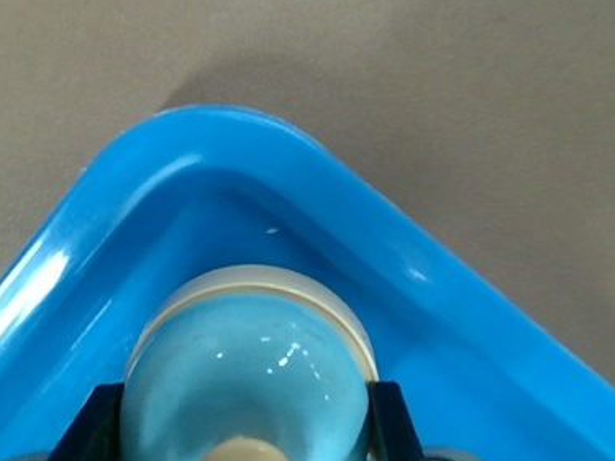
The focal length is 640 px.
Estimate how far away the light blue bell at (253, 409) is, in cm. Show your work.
Actual size ≈ 5.4 cm
Endpoints: (123, 397), (366, 421)
Size in pixels = sqrt((366 - 123)^2 + (421 - 397)^2) = 244 px
Depth = focal length * actual size / size in pixels = 640 * 5.4 / 244 = 14.2 cm
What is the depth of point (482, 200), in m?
0.179
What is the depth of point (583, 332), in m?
0.187
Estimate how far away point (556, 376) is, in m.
0.154
